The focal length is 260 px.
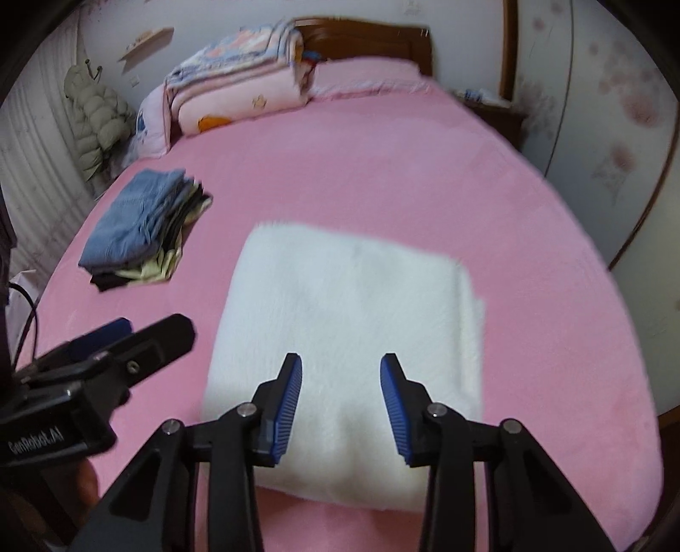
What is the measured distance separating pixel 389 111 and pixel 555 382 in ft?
3.203

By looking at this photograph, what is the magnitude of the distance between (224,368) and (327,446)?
0.116 metres

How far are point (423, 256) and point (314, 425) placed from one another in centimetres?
21.7

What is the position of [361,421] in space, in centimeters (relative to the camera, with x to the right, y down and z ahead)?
(1.6, 10.5, 19.0)

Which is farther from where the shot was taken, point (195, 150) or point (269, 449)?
point (195, 150)

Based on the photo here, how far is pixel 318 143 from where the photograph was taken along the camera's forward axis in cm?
64.2

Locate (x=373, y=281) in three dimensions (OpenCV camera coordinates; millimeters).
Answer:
(35, -11, 273)

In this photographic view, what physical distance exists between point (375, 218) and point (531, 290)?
0.271 meters

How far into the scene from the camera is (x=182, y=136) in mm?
1006

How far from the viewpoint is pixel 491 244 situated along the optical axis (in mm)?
352

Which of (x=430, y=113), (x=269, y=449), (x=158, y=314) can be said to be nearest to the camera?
(x=269, y=449)

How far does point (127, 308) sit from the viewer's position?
37.0 centimetres

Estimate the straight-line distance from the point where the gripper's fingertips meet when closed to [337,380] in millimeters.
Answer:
91

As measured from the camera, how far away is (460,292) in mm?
258

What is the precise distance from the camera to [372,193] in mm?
460

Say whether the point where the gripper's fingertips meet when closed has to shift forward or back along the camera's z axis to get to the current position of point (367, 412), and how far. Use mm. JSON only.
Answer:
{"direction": "forward", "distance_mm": 65}

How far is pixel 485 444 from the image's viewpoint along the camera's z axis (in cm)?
6.2

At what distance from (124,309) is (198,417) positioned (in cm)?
29.7

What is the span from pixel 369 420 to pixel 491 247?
31.5 centimetres

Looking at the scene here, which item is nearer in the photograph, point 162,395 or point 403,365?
point 403,365

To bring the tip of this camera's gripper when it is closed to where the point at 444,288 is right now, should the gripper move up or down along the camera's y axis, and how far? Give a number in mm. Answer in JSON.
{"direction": "up", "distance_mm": 41}

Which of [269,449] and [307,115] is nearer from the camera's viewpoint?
[269,449]

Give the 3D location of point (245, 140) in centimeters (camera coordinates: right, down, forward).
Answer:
(-33.7, -53.4, 75.6)

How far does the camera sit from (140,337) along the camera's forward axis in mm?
84

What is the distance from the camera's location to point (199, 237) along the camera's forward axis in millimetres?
451

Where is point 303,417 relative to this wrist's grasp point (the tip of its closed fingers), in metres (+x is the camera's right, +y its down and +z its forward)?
(-0.031, 0.065, 0.062)

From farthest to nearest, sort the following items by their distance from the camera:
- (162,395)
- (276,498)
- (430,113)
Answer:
1. (430,113)
2. (162,395)
3. (276,498)
